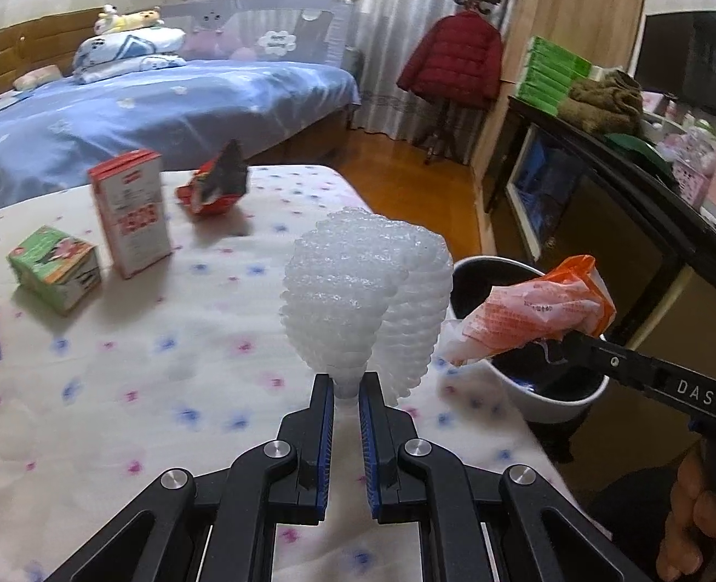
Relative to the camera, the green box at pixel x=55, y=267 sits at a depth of 162 mm.
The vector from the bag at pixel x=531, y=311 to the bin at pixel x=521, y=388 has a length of 93 mm.
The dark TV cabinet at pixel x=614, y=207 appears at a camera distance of 424 mm.
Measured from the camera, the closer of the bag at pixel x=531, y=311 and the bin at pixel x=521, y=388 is the bag.
